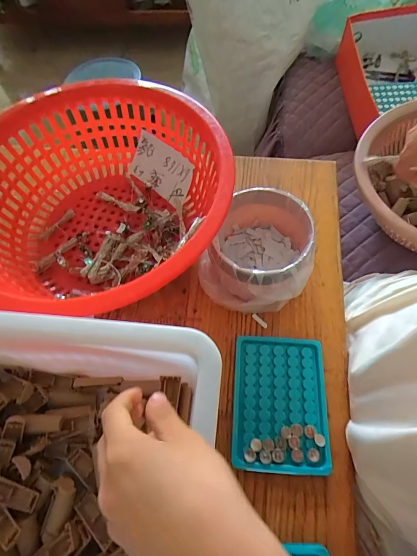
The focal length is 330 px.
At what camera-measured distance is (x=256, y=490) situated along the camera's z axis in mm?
319

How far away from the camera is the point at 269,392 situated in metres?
0.35

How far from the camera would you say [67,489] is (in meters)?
0.29

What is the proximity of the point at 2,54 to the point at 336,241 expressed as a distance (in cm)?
193.2

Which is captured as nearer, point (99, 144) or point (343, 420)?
point (343, 420)

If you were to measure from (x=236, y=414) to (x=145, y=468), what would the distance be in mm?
188

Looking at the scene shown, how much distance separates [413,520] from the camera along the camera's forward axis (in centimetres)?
26.8

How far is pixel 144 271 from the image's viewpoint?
0.41 m

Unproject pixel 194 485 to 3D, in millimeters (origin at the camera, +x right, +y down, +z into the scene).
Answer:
(-7, 106, 168)

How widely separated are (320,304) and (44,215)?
40.2cm

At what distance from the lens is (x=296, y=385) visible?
0.36 metres

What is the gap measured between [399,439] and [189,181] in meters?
0.37

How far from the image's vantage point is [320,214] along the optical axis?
46.9 centimetres

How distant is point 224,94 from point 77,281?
58.0 cm

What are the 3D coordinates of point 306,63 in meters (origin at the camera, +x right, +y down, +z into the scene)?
(0.229, -0.499, 0.767)

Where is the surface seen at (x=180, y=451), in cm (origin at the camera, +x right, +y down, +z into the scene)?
(-1.6, 9.7, 18.4)

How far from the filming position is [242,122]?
0.83m

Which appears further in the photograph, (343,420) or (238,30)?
(238,30)

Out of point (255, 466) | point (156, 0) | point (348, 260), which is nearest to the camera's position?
point (255, 466)

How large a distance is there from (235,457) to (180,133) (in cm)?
39.5

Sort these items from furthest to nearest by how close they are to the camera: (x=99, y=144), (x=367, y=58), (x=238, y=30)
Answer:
(x=367, y=58) → (x=238, y=30) → (x=99, y=144)

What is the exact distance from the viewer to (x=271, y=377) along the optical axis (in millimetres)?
362
